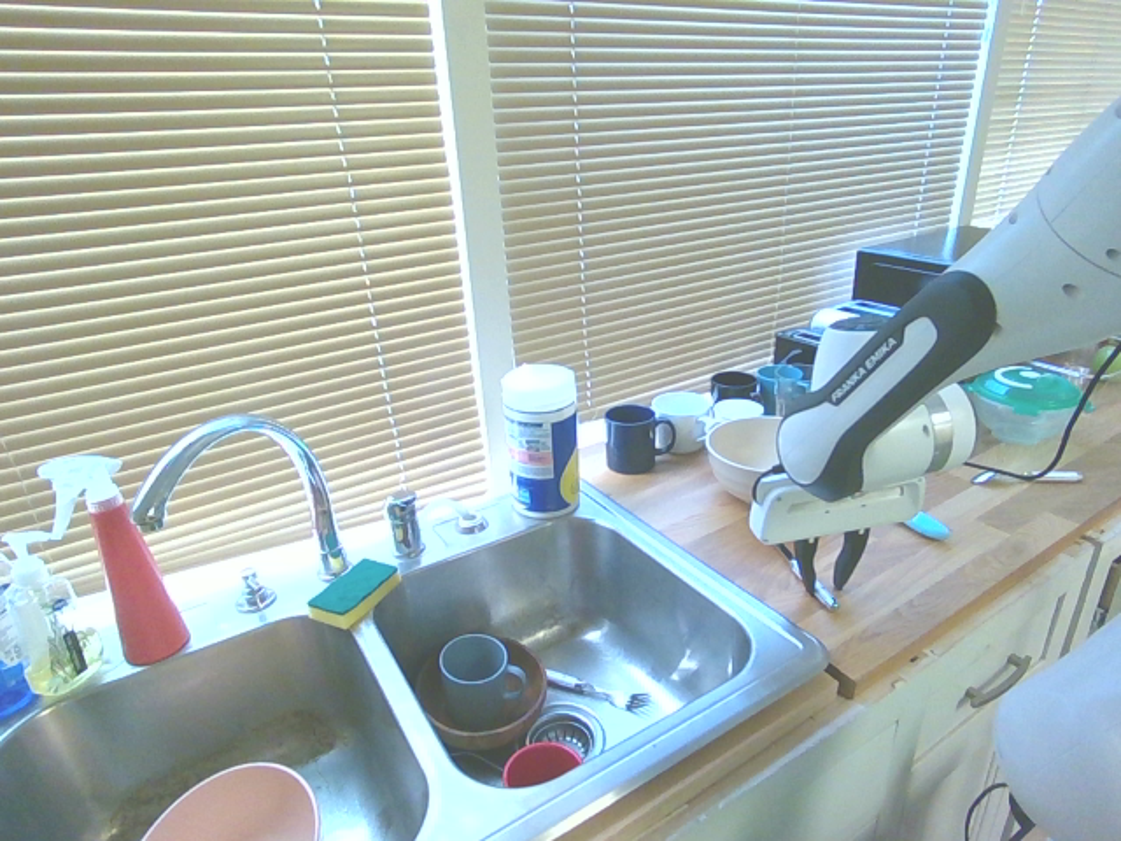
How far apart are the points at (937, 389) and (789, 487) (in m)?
0.27
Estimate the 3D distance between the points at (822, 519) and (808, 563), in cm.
6.8
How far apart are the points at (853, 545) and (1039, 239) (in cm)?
46.5
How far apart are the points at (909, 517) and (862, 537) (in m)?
0.06
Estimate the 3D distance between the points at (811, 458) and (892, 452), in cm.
6.8
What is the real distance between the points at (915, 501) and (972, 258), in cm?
39.3
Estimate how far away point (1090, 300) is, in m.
0.43
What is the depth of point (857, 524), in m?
0.79
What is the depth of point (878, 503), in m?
0.79
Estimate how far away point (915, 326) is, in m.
0.50
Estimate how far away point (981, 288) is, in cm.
46.2
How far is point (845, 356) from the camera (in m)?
0.68
